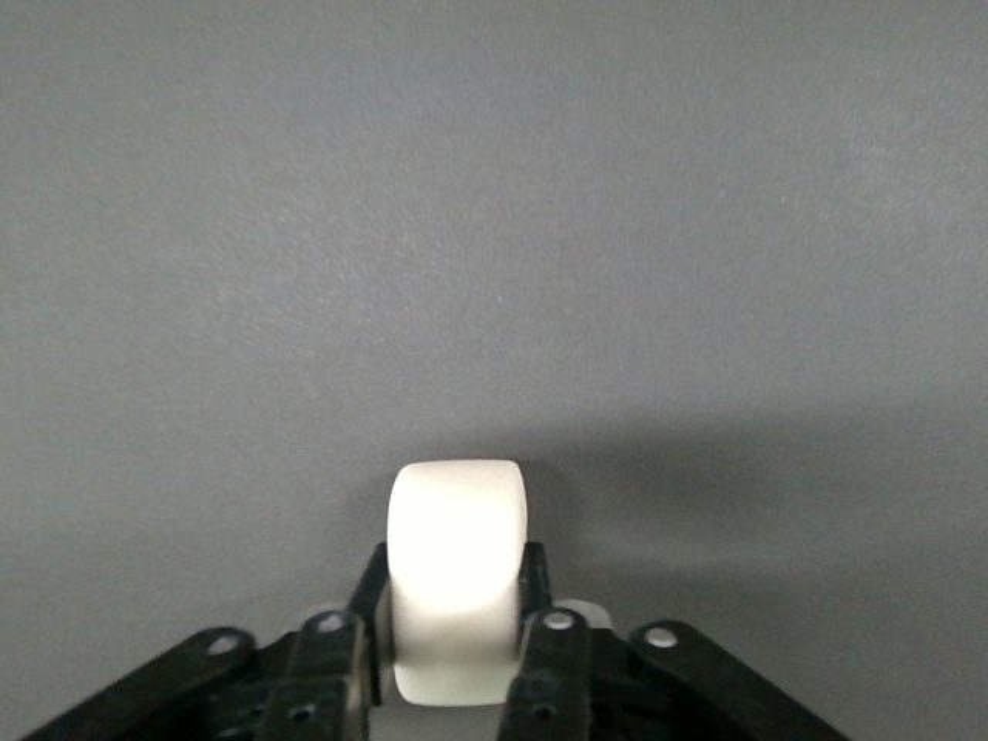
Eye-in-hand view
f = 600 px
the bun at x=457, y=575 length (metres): 0.058
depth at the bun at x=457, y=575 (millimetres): 136
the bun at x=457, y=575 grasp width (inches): 1.2
